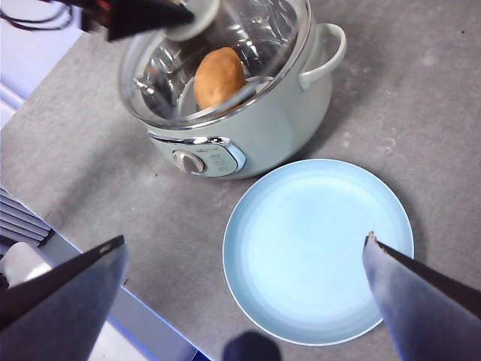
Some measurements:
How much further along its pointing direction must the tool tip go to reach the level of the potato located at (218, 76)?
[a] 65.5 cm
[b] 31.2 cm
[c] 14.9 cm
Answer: [b] 31.2 cm
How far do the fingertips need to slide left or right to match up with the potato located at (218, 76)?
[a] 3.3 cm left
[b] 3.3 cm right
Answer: [a] 3.3 cm left
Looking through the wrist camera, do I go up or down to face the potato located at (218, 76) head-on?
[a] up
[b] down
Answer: [a] up
